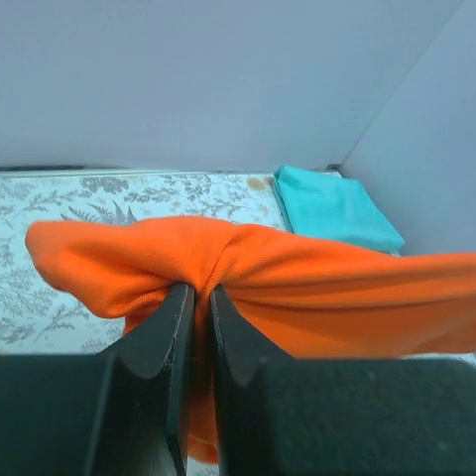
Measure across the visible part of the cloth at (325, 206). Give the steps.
Physical size ≈ 24.3 cm
Edges: (275, 196), (387, 219)
Apparent size = sqrt((387 - 275)^2 + (219 - 196)^2) = 114 px
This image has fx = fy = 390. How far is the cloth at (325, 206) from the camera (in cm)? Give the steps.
Depth = focal length * physical size / apparent size = 390 * 24.3 / 114 = 83.1 cm
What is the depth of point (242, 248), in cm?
13.5
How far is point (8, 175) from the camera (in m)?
0.61
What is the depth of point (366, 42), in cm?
68.0
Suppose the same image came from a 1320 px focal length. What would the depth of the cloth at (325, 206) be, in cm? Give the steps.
Depth = focal length * physical size / apparent size = 1320 * 24.3 / 114 = 281.4 cm
